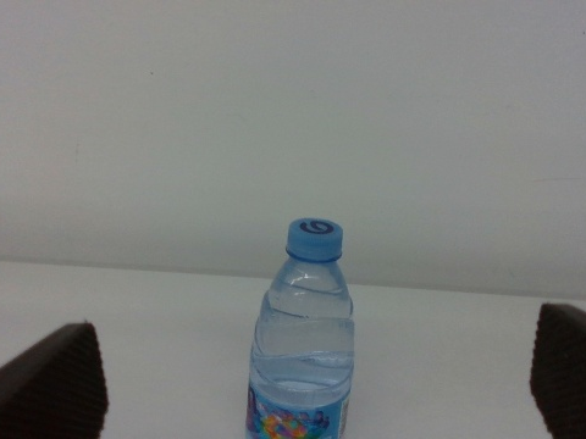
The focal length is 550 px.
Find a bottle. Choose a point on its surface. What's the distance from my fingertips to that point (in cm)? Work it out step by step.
Where the fingertips would meet: pixel (324, 370), depth ≈ 11.9 cm
Bottle: pixel (303, 337), depth ≈ 34.9 cm
Forward = object depth − fingertip depth = 34.9 − 11.9 = 23.0 cm
Right of the fingertips ≈ 0.1 cm
Down from the fingertips ≈ 4.1 cm
Distance = √(forward² + right² + down²) = √(23.0² + 0.1² + 4.1²) = 23.4 cm
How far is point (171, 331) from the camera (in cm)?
51.1
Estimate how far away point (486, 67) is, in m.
0.589
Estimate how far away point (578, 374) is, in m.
0.098
